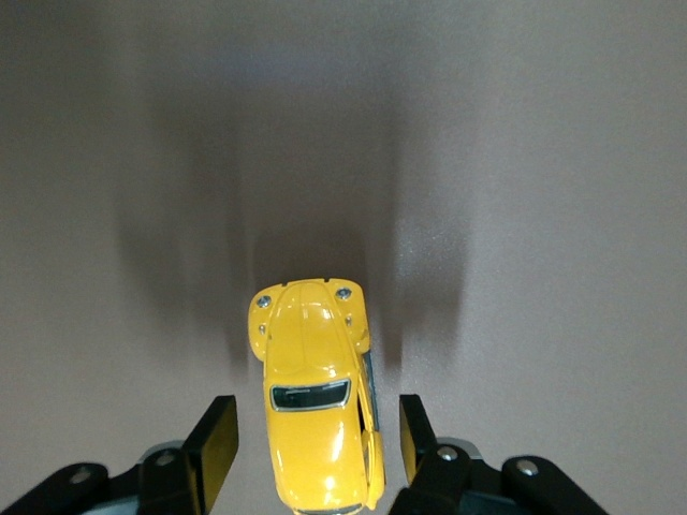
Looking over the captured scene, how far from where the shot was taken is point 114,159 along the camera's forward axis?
0.555ft

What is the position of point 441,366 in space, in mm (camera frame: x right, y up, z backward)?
(41, -47, -180)

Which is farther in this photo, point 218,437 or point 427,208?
point 427,208

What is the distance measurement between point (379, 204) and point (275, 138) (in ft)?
0.16

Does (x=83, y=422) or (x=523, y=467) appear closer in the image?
(x=523, y=467)

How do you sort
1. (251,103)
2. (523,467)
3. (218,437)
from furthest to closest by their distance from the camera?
(251,103) > (218,437) > (523,467)

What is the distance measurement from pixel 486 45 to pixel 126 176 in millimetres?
152

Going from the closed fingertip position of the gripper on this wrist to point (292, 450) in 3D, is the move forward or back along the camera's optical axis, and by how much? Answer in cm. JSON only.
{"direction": "back", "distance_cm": 2.4}

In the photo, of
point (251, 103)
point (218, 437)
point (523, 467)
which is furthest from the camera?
point (251, 103)

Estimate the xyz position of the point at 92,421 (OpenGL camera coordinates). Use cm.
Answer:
(-11.8, -7.5, -19.1)

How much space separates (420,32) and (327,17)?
0.116 ft

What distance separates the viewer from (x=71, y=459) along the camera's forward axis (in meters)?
0.20

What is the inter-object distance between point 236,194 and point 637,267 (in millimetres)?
167

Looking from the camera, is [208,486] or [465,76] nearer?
[208,486]

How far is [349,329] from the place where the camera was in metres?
0.14

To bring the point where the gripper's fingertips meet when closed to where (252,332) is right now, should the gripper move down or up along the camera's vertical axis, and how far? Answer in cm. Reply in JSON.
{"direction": "up", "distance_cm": 3.4}

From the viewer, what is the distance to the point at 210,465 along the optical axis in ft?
0.41

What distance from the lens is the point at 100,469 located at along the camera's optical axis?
0.11 meters

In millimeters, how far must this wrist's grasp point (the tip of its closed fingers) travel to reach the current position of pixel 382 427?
40

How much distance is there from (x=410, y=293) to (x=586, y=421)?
0.10m

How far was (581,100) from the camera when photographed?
0.518ft

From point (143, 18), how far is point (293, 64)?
0.197ft

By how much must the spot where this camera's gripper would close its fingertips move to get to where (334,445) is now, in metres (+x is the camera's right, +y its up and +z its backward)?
(0.007, -0.003, 0.025)

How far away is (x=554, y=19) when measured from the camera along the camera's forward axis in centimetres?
15.3

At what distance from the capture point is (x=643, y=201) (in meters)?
0.16

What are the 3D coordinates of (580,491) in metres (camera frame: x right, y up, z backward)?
(0.054, -0.054, -0.095)

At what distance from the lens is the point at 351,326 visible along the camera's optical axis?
0.475 feet
